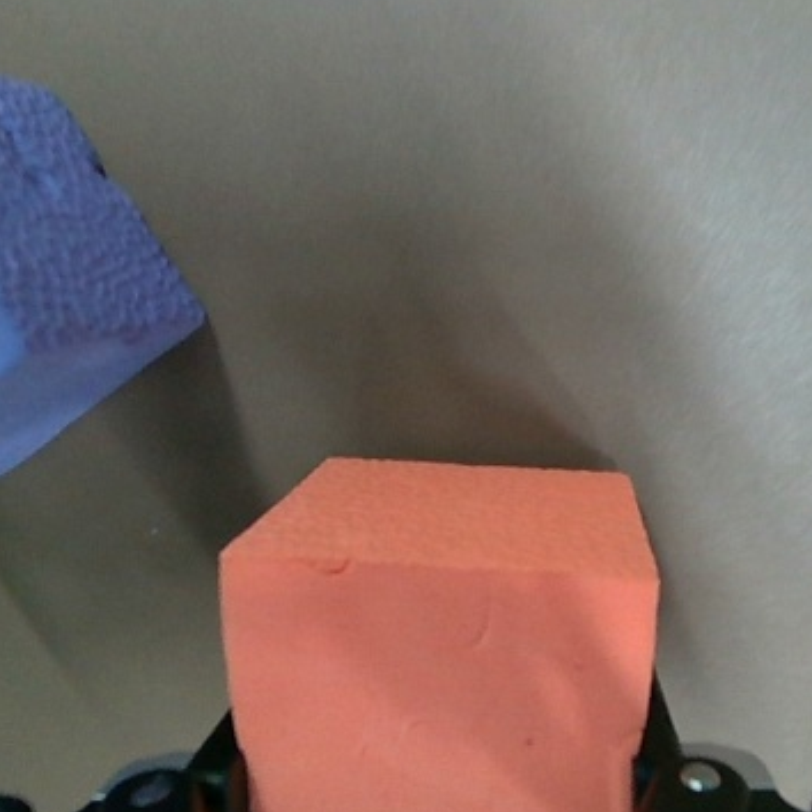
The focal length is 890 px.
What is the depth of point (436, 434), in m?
0.180
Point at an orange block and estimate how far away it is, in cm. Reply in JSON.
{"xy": [441, 629], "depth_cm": 11.7}
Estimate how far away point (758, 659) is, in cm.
17.8
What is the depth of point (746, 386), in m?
0.172
